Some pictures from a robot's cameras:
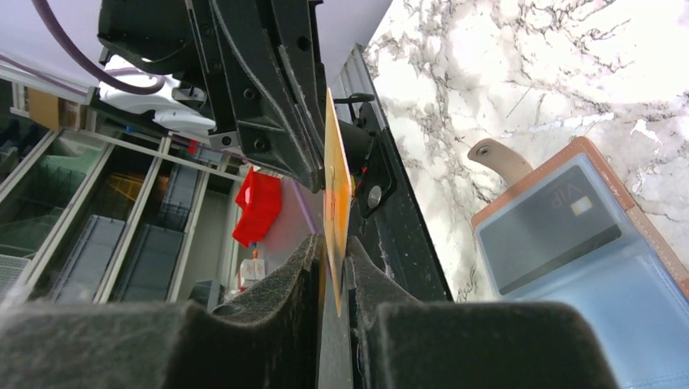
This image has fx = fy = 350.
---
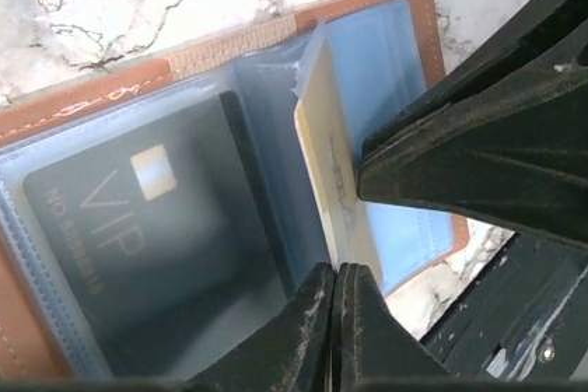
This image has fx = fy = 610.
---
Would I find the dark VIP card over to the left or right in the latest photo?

Left.

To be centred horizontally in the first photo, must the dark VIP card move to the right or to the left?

Left.

